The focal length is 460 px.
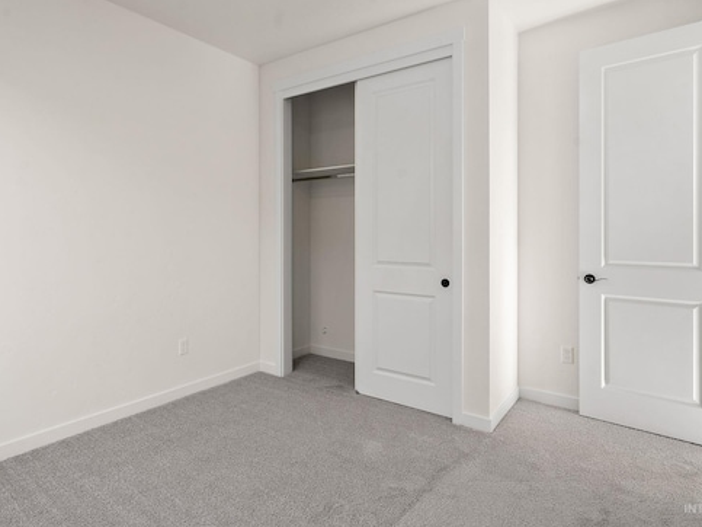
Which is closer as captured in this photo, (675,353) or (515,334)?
(675,353)

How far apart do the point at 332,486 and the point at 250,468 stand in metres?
0.45

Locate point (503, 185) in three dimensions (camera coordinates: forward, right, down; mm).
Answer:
(3076, 1002, -519)

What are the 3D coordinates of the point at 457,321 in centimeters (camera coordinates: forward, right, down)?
(298, 67, 36)

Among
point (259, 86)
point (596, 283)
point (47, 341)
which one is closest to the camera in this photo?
point (47, 341)

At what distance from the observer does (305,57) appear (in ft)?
11.8

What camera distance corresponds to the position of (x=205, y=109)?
3.43 meters

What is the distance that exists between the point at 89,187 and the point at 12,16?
3.20 ft

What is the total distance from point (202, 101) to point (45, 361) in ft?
6.88

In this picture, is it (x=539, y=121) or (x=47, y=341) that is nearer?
(x=47, y=341)

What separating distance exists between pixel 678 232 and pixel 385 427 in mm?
2069

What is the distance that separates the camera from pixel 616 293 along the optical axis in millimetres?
2992

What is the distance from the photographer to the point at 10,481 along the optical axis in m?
2.19

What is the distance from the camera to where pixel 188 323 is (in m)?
3.38

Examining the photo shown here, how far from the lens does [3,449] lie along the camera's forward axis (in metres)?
2.38

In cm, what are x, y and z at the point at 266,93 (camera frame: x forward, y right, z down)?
(386, -73, -146)

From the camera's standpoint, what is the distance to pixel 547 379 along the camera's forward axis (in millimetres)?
3397

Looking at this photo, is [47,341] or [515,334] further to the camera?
[515,334]

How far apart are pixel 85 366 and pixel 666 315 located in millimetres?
3518

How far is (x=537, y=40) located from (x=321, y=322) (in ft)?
9.92

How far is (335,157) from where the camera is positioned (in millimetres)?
4405

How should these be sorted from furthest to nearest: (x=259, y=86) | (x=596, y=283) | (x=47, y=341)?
1. (x=259, y=86)
2. (x=596, y=283)
3. (x=47, y=341)

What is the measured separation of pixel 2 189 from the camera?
2329 millimetres
